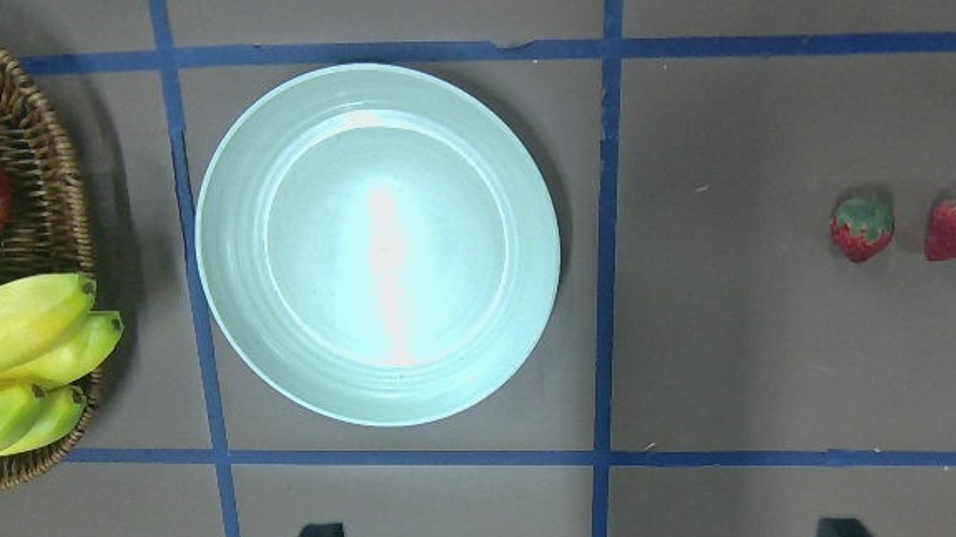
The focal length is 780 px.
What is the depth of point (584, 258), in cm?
44.3
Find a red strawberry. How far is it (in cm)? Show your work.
Pixel: (863, 223)
Edges: (846, 201), (878, 250)
Size in pixels = sqrt((878 - 846)^2 + (250 - 201)^2) = 59 px
Real size: about 3.1 cm
Depth = focal length * real size / size in pixels = 780 * 3.1 / 59 = 41.0 cm
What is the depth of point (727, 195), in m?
0.429
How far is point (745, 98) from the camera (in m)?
0.413
